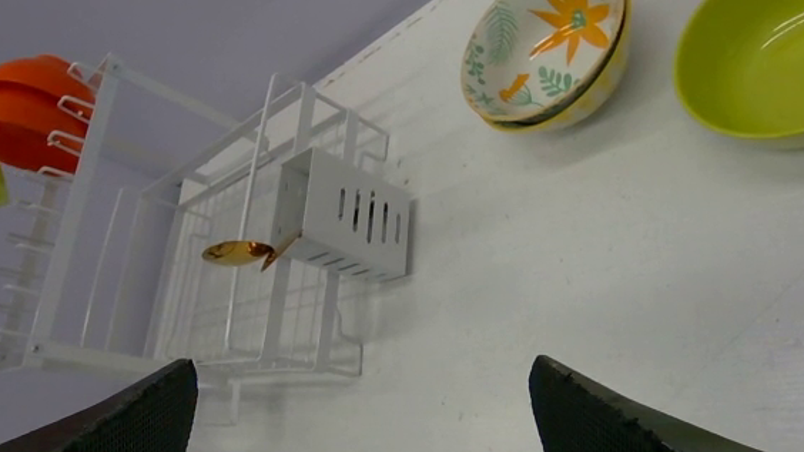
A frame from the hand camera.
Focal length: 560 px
The green bowl at (746, 50) and the gold spoon at (230, 254), which one is more close to the robot fingers?

gold spoon

